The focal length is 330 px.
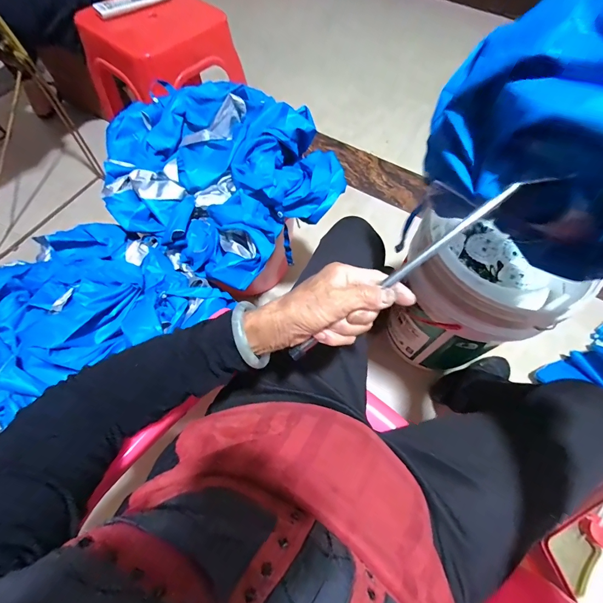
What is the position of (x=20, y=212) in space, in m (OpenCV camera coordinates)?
(-0.898, -0.284, 1.056)

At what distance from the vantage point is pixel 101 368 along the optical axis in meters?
0.321

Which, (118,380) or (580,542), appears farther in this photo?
(580,542)

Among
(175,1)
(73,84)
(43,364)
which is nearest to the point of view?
(43,364)

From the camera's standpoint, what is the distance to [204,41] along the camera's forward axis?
31.12 inches

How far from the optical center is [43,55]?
107.8 centimetres

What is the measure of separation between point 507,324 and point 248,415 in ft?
1.590

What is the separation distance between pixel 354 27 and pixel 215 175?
1385 millimetres

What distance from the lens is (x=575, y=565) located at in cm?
48.1

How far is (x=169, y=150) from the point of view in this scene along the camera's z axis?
65.1cm

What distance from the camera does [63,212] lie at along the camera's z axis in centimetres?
109.4

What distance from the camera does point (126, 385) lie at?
31.0 cm

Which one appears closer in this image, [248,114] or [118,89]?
[248,114]

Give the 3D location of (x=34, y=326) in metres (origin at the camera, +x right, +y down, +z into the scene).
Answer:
(-0.351, 0.034, 0.435)

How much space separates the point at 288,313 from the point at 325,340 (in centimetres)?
5.0

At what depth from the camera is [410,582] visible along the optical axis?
26.3cm

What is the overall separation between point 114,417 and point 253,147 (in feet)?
1.632

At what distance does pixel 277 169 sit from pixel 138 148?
10.31 inches

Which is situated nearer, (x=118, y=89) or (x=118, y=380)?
(x=118, y=380)

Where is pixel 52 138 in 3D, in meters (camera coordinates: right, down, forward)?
(-0.997, -0.650, 1.324)

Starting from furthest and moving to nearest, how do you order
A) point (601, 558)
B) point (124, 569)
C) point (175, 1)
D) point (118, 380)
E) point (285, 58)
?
point (285, 58), point (175, 1), point (601, 558), point (118, 380), point (124, 569)

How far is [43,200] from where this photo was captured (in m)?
1.094

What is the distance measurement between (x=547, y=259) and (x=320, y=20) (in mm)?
1748
